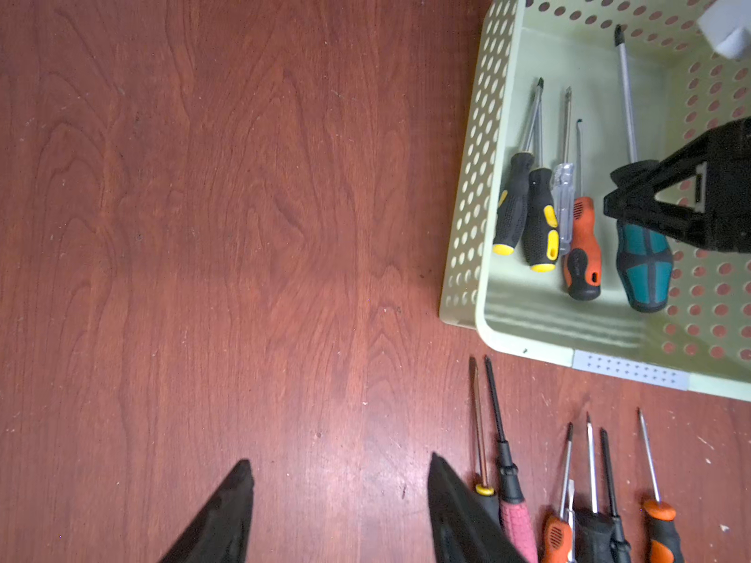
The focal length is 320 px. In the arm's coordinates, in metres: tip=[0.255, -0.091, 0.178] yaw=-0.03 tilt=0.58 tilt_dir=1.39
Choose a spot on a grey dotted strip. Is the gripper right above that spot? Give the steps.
Grey dotted strip: at (632, 372)
Going straight down, the gripper lands at: (325, 372)
Error right in the image ≈ 0.189 m
Error up in the image ≈ 0.009 m
Image right, in the arm's axes = (cos(yaw), sin(yaw)) = (cos(-0.03), sin(-0.03)) = (1.000, -0.030)
Image up, in the arm's axes = (-sin(yaw), cos(yaw)) = (0.030, 1.000)
Move = error right × image right + error up × image up = 0.189 × (1.000, -0.030) + 0.009 × (0.030, 1.000) = (0.189, 0.003) m
New position = tip + move = (0.255, -0.091) + (0.189, 0.003) = (0.444, -0.088) m
Distance to move = √(0.189² + 0.003²) = 0.189 m
Lined up (within 0.02 m)? 0.189 ≥ 0.02, so no
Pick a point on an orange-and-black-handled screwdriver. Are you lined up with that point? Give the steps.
Orange-and-black-handled screwdriver: at (582, 253)
Going straight down, the gripper lands at: (325, 372)
Error right in the image ≈ 0.218 m
Error up in the image ≈ 0.093 m
Image right, in the arm's axes = (cos(yaw), sin(yaw)) = (cos(-0.03), sin(-0.03)) = (1.000, -0.030)
Image up, in the arm's axes = (-sin(yaw), cos(yaw)) = (0.030, 1.000)
Move = error right × image right + error up × image up = 0.218 × (1.000, -0.030) + 0.093 × (0.030, 1.000) = (0.221, 0.086) m
New position = tip + move = (0.255, -0.091) + (0.221, 0.086) = (0.476, -0.005) m
Distance to move = √(0.221² + 0.086²) = 0.237 m
Lined up (within 0.02 m)? 0.237 ≥ 0.02, so no
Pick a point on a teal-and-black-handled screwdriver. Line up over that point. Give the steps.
Teal-and-black-handled screwdriver: at (643, 263)
Going straight down, the gripper lands at: (325, 372)
Error right in the image ≈ 0.257 m
Error up in the image ≈ 0.082 m
Image right, in the arm's axes = (cos(yaw), sin(yaw)) = (cos(-0.03), sin(-0.03)) = (1.000, -0.030)
Image up, in the arm's axes = (-sin(yaw), cos(yaw)) = (0.030, 1.000)
Move = error right × image right + error up × image up = 0.257 × (1.000, -0.030) + 0.082 × (0.030, 1.000) = (0.259, 0.074) m
New position = tip + move = (0.255, -0.091) + (0.259, 0.074) = (0.514, -0.017) m
Distance to move = √(0.259² + 0.074²) = 0.269 m
Lined up before moving (within 0.02 m)? 0.269 ≥ 0.02, so no
